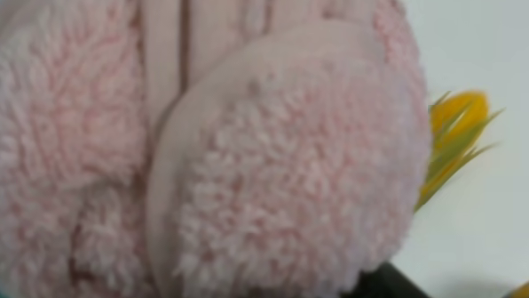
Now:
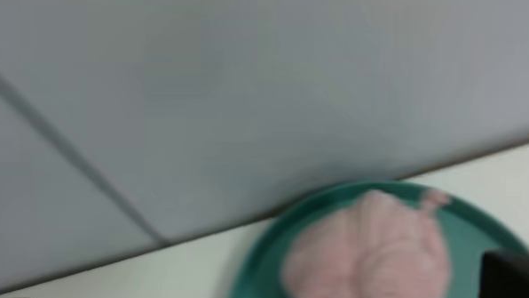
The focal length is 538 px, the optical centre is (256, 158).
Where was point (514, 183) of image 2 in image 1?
out of view
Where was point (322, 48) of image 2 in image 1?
out of view
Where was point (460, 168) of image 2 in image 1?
out of view
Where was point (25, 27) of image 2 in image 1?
out of view
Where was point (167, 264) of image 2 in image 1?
out of view
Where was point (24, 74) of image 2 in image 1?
out of view
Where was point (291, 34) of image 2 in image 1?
out of view
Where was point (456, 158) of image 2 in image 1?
out of view
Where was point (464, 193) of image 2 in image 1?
out of view
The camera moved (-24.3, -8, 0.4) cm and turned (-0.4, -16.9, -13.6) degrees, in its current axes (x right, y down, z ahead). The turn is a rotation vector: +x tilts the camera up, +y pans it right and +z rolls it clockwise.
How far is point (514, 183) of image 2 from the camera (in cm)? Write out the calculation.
In image 1: out of view, so can't triangulate
Depth ~ 37.5 cm
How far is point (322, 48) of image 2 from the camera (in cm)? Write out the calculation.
In image 1: out of view, so can't triangulate
Depth ~ 25.3 cm
